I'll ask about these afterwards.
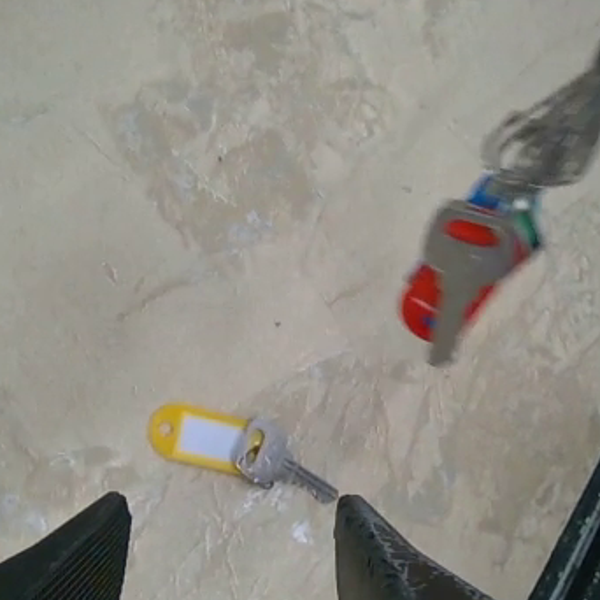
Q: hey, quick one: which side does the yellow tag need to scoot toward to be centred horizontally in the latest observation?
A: right
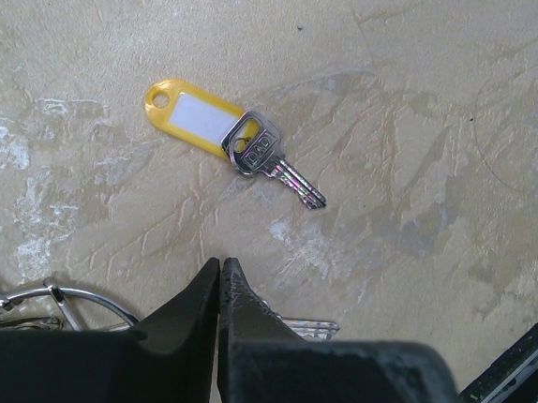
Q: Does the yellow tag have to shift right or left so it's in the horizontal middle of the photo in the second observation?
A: right
